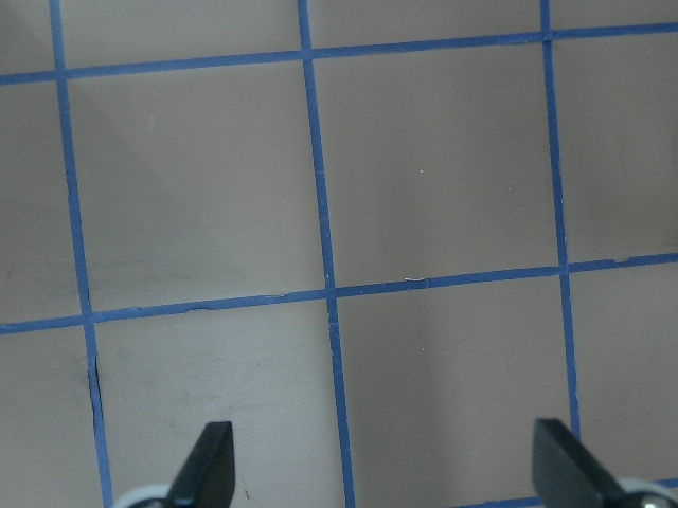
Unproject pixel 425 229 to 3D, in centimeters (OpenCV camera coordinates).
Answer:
(8.3, -2.4, 49.6)

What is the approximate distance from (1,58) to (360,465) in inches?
21.11

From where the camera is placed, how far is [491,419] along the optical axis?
0.504 m

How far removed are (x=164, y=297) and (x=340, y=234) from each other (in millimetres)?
186

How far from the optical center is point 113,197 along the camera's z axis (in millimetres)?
481

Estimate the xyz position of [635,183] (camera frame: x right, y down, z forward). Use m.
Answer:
(0.301, -0.072, 0.505)

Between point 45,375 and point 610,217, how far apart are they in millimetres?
592

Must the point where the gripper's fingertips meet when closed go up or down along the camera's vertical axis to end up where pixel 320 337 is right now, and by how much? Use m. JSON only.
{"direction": "down", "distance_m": 0.026}

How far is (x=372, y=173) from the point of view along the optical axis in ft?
1.616

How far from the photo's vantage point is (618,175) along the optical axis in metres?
0.504

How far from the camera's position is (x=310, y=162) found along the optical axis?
1.606 ft

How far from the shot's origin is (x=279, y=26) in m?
0.485

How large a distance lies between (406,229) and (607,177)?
0.215 meters

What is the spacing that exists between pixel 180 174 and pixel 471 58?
1.029 ft

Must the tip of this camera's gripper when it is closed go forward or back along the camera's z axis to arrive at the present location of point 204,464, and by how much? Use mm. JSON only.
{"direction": "back", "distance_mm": 40}

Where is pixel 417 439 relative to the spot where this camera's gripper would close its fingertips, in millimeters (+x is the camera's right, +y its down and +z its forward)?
(64, 132, 340)

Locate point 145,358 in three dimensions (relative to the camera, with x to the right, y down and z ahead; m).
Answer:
(-0.197, 0.104, 0.487)

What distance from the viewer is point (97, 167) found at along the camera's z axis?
0.480 m

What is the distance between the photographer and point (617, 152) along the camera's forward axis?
1.652 ft

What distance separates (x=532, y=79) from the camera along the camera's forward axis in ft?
1.633

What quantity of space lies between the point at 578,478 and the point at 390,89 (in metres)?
0.434

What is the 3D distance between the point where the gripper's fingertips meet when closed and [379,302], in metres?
0.336
